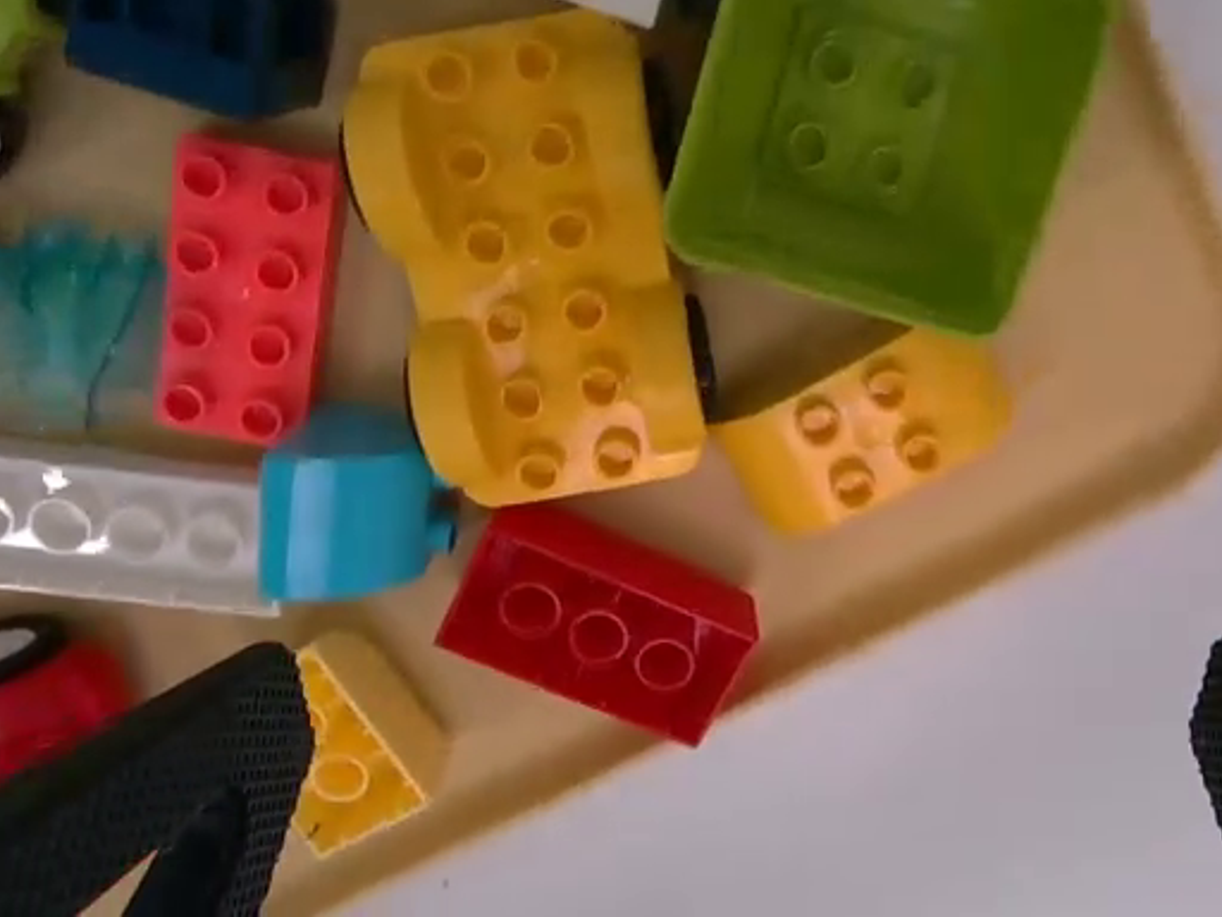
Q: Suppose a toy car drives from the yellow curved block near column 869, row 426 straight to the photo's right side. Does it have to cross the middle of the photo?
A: no
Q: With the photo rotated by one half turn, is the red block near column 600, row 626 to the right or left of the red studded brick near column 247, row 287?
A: left
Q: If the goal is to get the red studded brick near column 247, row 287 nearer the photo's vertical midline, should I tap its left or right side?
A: left
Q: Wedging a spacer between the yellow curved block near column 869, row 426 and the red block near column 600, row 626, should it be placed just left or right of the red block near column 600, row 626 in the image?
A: right
